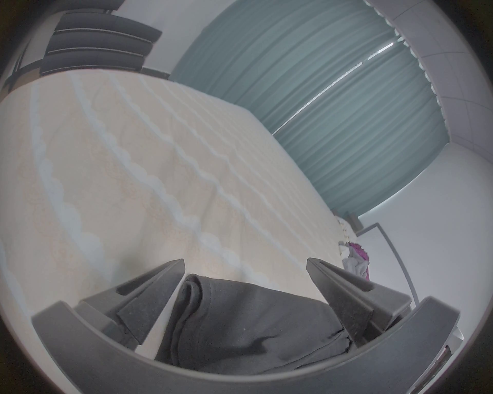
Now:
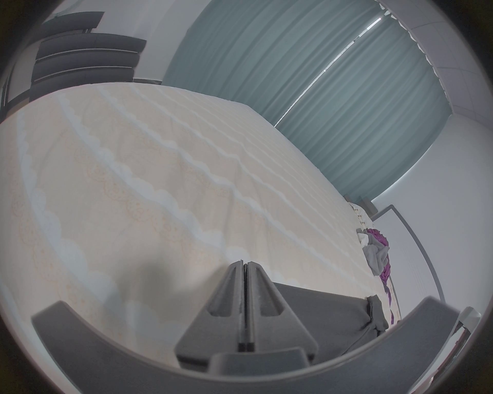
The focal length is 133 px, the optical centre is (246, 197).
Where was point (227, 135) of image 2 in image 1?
[221, 137]
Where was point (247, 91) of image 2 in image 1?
[250, 96]
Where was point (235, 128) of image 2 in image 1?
[230, 131]
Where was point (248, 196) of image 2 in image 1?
[230, 194]
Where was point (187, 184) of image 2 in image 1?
[176, 174]
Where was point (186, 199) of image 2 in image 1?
[173, 186]
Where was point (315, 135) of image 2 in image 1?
[311, 147]
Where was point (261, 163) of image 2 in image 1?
[249, 166]
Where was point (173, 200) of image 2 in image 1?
[162, 186]
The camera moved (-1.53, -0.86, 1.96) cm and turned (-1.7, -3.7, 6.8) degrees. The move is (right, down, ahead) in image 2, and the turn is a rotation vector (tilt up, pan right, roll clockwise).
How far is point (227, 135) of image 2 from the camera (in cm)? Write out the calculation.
In image 1: (221, 137)
Lens distortion: small
With the camera's turn undone = (221, 137) rotated by (1.7, 3.7, -6.8) degrees = (222, 136)
Shift in x = 222 - 227 = -5 px, too small to triangulate
Depth by eye ≈ 28.3 cm
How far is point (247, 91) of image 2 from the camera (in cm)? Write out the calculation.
In image 1: (250, 96)
Lens distortion: too large to triangulate
Depth by eye ≈ 121.4 cm
